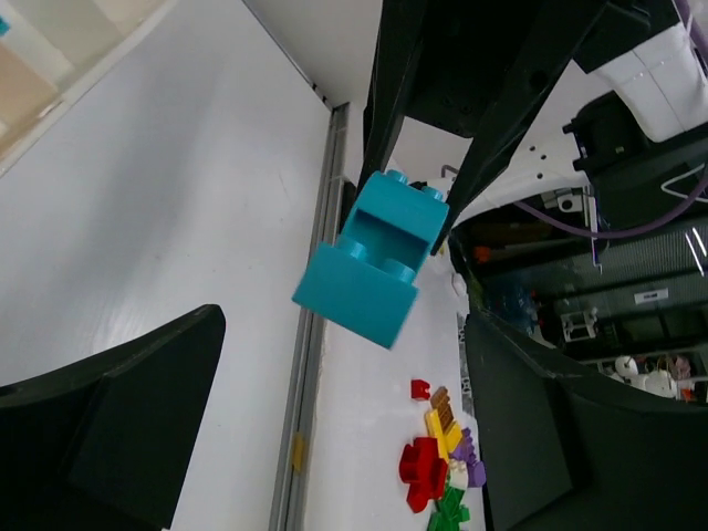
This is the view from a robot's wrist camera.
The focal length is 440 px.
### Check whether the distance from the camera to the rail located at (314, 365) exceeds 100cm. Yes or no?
No.

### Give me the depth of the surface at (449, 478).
I'd estimate 74.4cm.

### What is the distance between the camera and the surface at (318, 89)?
I'd estimate 77.0cm.

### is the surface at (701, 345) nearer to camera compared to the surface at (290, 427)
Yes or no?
No.

